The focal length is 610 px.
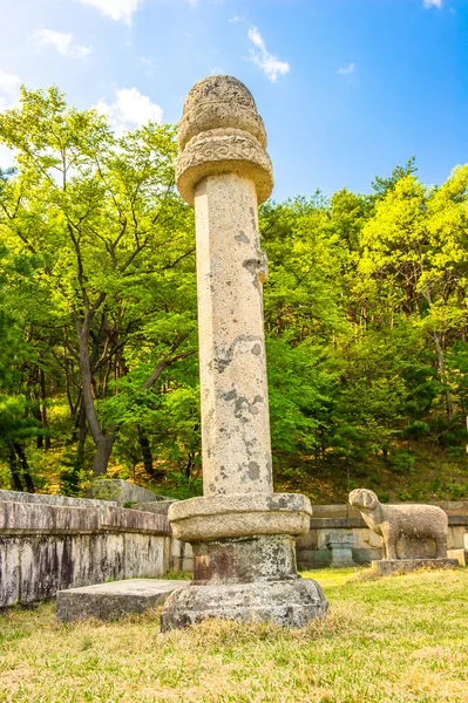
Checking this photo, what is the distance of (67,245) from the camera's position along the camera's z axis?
1691 centimetres

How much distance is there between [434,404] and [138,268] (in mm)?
12748

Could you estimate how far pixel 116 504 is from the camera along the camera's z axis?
12.3 m

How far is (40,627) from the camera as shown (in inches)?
189

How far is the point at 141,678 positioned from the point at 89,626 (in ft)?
7.25

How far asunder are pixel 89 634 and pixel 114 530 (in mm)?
3128

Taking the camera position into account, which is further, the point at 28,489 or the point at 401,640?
the point at 28,489

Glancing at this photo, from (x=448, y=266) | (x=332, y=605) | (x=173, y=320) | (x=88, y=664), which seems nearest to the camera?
(x=88, y=664)

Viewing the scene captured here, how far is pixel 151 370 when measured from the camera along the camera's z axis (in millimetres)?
16344

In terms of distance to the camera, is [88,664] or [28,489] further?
[28,489]

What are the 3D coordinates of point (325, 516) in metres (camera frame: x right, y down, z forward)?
(2.35, 4.23, 15.61)

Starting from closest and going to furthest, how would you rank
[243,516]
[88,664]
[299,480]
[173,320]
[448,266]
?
1. [88,664]
2. [243,516]
3. [173,320]
4. [299,480]
5. [448,266]

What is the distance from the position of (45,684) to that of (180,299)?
46.3 ft

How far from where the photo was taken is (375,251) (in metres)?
25.2

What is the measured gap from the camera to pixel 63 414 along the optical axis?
970 inches

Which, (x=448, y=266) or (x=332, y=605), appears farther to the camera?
(x=448, y=266)

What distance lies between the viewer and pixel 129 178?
628 inches

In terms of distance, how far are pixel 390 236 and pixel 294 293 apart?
9.51 metres

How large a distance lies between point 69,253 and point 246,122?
12.4 m

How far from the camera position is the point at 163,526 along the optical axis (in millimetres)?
9586

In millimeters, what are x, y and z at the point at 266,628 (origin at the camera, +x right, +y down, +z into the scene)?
(201, 1698, 3725)

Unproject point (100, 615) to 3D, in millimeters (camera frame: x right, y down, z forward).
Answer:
(-1124, 2223, 5113)

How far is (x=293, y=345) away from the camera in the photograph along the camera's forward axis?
74.2 ft
